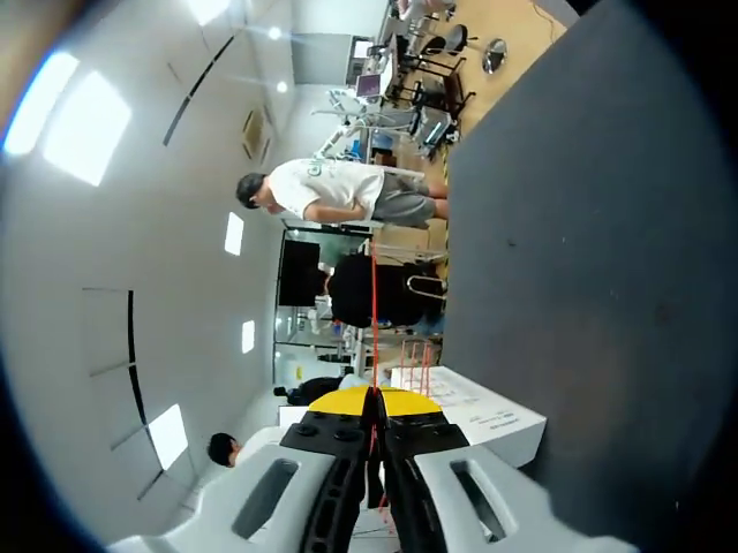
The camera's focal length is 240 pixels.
Camera-to-pixel <264, 242> range? The depth is 4.71 metres.
Is pixel <340, 199> less than 0.5 metres away from where the picture was taken? No
I need to know if pixel <228, 335> is closer than 1 metre to the camera. No
